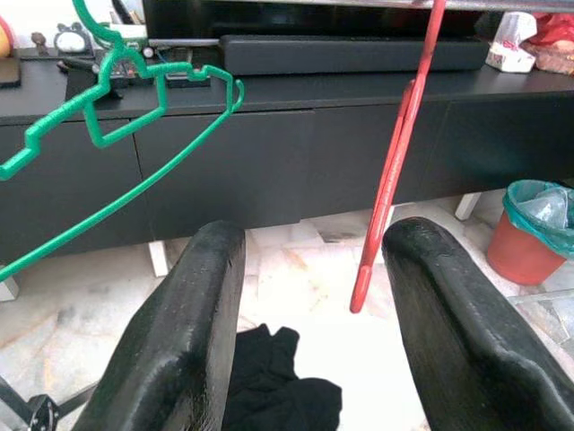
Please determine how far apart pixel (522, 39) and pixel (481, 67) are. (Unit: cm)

around 17.2 centimetres

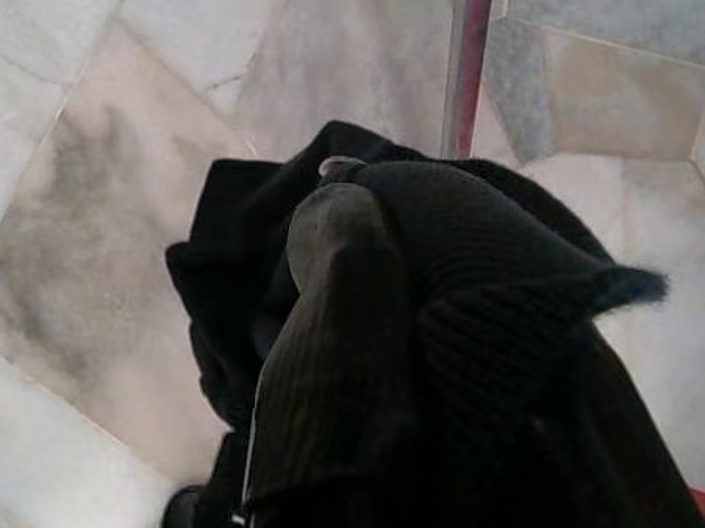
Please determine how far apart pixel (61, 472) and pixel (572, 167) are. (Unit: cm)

around 63.9 centimetres

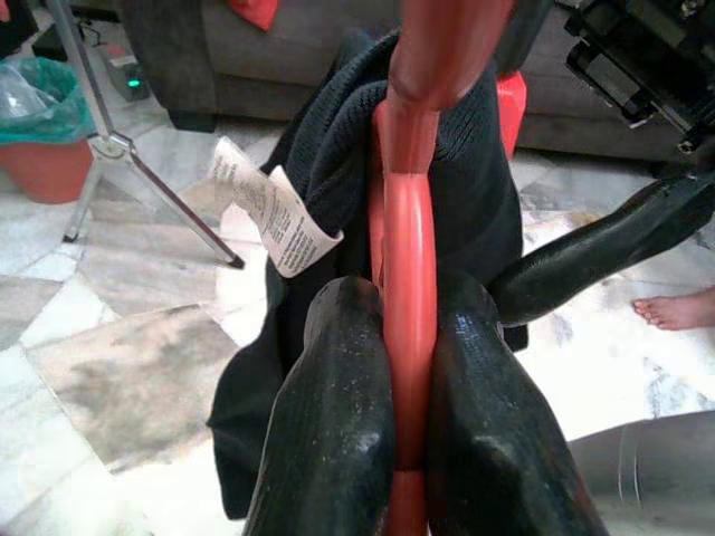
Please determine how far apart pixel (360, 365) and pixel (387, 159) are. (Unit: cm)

around 3.3 centimetres

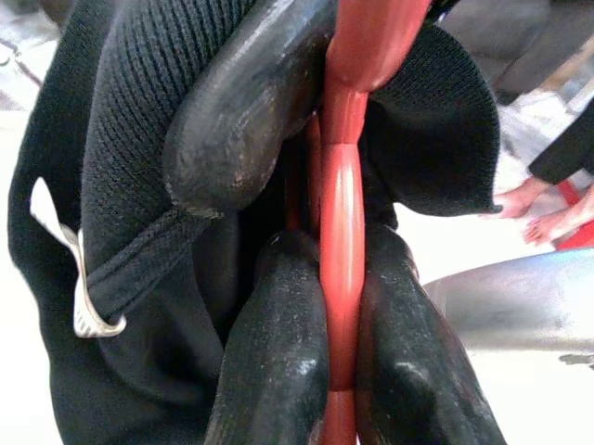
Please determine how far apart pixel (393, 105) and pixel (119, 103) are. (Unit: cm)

around 6.2 centimetres

